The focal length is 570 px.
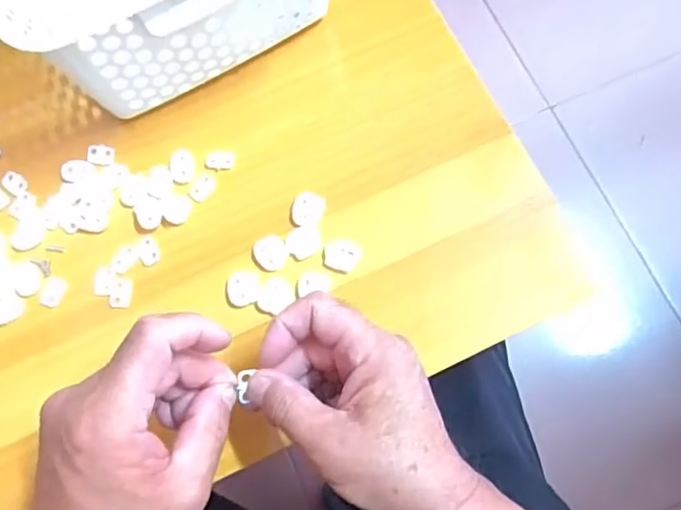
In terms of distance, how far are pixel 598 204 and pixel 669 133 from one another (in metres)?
0.223

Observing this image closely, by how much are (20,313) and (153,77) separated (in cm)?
17.6

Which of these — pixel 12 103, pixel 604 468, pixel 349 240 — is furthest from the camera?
pixel 604 468

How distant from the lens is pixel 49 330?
1.227 feet

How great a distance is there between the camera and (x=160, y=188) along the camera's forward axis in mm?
391

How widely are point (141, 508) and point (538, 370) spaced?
3.007 feet

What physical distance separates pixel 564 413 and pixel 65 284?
894mm

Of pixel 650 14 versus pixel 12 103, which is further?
pixel 650 14

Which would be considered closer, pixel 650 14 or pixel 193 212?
pixel 193 212

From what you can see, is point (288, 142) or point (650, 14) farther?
point (650, 14)

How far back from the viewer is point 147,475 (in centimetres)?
25.0

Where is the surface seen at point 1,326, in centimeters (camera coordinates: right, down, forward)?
(-22.0, 4.7, 37.3)

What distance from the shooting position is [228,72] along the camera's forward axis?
41.7 centimetres

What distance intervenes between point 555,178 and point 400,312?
0.686 metres

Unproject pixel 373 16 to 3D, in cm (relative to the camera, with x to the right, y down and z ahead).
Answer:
(2.5, -17.5, 42.2)

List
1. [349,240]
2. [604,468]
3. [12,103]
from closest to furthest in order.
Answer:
[349,240] < [12,103] < [604,468]

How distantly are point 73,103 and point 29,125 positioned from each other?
0.112 feet

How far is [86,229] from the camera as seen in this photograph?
0.390 m

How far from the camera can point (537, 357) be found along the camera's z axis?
1035 mm

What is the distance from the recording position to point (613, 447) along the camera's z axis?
37.41 inches

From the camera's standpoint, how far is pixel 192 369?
0.944ft

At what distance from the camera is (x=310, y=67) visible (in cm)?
41.6

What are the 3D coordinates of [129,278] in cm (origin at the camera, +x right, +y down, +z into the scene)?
(-13.9, 1.6, 37.9)
